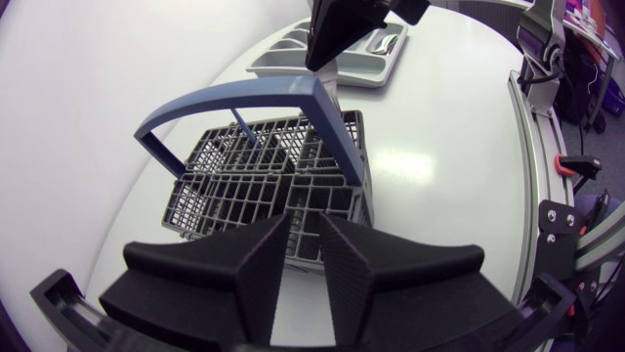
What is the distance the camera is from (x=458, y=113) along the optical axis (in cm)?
29.5

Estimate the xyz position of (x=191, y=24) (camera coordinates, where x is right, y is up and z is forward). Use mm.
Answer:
(-395, 477, 607)

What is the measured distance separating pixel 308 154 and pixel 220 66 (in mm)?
738

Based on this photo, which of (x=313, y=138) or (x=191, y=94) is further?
(x=313, y=138)

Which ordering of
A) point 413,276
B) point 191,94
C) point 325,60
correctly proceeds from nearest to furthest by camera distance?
point 413,276 → point 191,94 → point 325,60

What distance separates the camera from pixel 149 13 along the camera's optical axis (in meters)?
0.46

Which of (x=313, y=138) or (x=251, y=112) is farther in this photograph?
(x=251, y=112)

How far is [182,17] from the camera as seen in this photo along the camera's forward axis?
0.56 m

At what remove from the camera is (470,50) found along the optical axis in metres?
0.37

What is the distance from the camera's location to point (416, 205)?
9.73 inches

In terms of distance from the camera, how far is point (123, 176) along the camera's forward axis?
0.52 m

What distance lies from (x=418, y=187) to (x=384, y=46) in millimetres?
367

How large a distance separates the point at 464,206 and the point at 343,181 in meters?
0.18

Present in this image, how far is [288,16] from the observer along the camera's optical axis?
39.25 inches

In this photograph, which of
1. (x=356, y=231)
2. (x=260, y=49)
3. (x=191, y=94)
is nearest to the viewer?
(x=356, y=231)

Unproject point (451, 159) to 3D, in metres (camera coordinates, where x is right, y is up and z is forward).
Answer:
(0.207, -0.001, 0.260)

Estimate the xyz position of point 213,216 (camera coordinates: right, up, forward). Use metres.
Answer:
(-0.087, -0.055, 0.196)

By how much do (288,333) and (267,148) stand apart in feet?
0.73

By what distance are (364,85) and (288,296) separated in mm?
376

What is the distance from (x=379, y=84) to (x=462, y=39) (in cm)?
33.3

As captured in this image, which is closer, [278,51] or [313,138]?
[313,138]

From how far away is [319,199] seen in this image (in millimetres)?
173

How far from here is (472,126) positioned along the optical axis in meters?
0.27
